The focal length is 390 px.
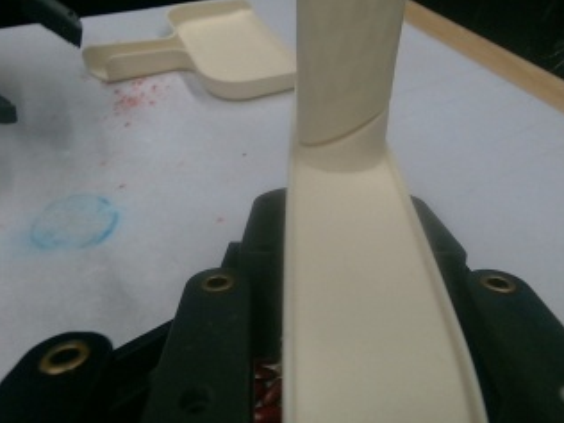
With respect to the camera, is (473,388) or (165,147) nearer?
(473,388)

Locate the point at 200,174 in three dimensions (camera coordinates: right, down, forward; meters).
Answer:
(-0.055, -0.026, 0.267)

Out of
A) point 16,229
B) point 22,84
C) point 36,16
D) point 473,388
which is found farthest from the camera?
point 22,84

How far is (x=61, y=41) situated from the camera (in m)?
0.39

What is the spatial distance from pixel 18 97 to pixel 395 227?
1.152ft

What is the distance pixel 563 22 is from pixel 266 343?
6.280 ft

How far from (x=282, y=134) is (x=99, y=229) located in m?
0.14

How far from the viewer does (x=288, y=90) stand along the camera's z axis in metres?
0.34

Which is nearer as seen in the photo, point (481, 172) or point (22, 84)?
point (481, 172)

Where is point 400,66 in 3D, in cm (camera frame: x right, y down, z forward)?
(11.8, -14.3, 37.6)

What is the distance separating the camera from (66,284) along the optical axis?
0.21 metres

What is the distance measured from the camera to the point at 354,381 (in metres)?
0.06

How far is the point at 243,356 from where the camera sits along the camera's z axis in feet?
0.18

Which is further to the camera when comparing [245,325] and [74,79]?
[74,79]

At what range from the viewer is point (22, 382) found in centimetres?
5.6

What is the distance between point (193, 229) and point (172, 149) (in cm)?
8.0

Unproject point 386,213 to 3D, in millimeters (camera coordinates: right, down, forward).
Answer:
(24, 0, 87)

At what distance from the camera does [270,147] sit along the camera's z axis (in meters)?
0.29

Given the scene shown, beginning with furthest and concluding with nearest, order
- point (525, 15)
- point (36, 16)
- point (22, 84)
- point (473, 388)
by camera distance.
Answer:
point (525, 15) > point (22, 84) > point (36, 16) > point (473, 388)

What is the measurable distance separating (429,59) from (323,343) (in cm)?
39.7

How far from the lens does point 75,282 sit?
0.690 ft

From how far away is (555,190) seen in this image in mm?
263

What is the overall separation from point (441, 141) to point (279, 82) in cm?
14.2
